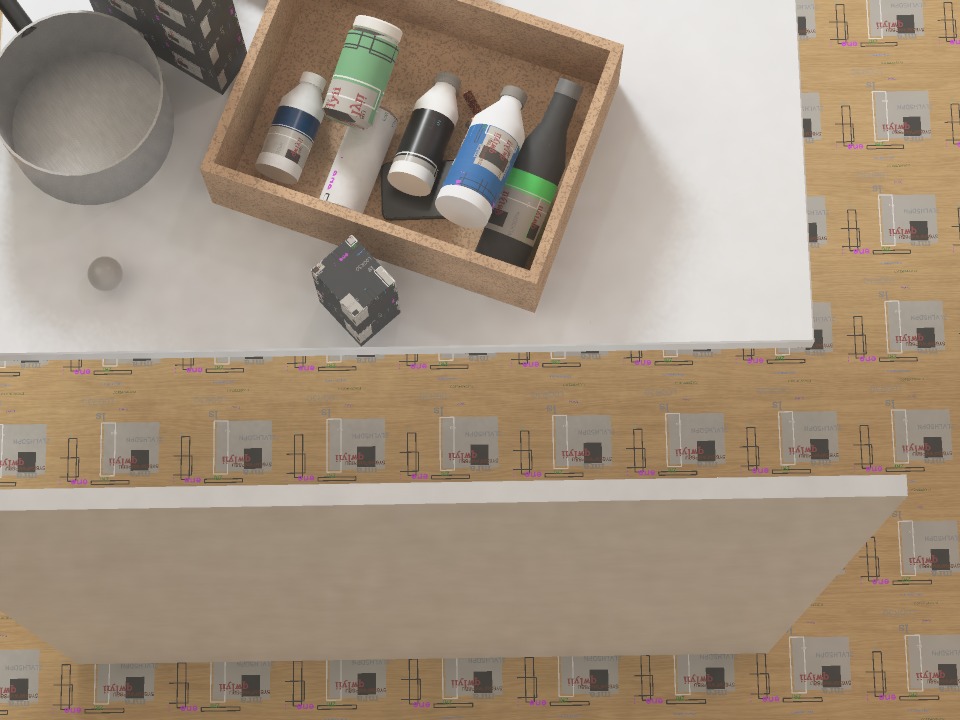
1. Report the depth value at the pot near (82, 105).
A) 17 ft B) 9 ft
B
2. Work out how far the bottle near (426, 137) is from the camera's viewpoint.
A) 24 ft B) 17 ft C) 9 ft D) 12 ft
C
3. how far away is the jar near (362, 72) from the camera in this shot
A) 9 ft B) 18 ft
A
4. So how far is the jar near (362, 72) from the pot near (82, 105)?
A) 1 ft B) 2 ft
A
